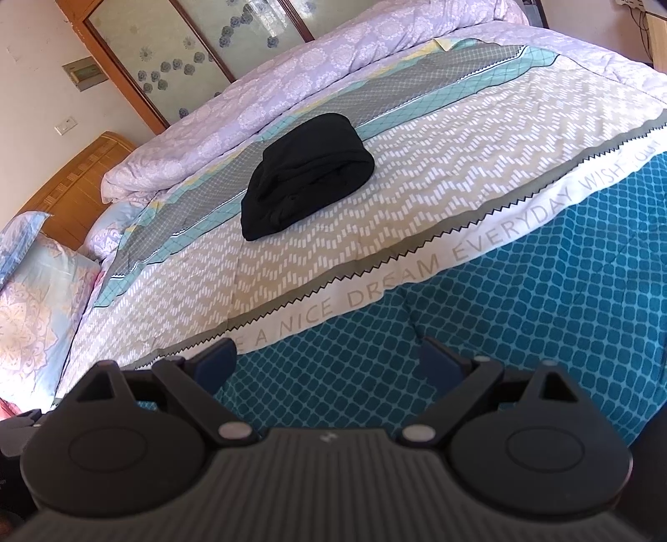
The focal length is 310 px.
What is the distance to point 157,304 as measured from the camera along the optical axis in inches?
19.78

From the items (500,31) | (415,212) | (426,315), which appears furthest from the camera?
(500,31)

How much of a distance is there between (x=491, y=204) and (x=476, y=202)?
18 millimetres

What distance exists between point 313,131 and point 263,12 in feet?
6.44

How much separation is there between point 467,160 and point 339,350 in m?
0.26

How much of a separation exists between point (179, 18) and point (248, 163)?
6.314ft

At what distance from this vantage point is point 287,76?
0.94 metres

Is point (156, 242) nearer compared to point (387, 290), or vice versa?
point (387, 290)

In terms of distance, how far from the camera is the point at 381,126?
510 mm

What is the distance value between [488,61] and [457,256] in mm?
530

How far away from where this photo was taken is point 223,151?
103.0cm

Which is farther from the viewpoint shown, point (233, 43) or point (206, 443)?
point (233, 43)

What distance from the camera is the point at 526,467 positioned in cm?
4.1

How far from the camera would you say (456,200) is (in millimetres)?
300

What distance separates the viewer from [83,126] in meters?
1.38

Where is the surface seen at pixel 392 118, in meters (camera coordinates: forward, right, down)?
(0.513, 0.116, -0.267)

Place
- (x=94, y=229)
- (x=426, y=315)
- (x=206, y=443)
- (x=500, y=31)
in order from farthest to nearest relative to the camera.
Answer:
(x=94, y=229) → (x=500, y=31) → (x=426, y=315) → (x=206, y=443)

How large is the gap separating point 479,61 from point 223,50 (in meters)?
2.02

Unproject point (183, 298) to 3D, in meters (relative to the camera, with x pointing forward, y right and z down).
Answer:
(0.463, -0.234, 0.053)

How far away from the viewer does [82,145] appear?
4.475ft

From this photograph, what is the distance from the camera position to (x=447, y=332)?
0.686 feet

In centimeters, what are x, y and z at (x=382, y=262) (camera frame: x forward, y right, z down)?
(29.8, 5.3, -0.4)

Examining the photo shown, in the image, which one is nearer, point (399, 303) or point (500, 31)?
point (399, 303)
